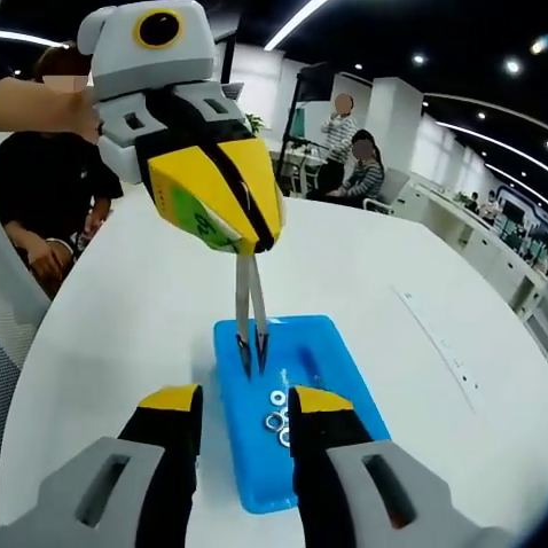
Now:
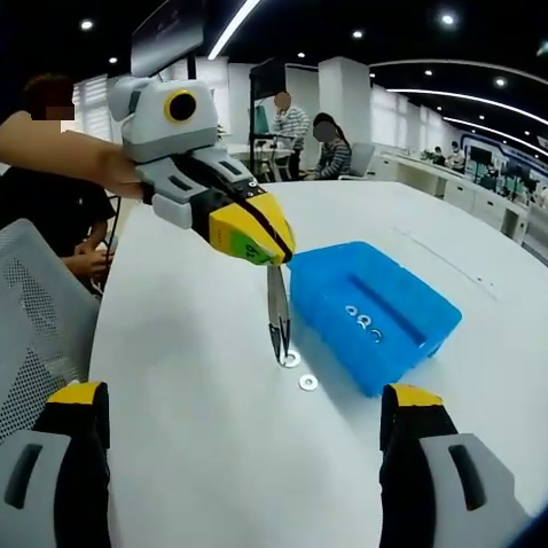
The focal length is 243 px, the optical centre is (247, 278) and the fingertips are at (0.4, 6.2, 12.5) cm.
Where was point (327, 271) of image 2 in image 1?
[281, 341]
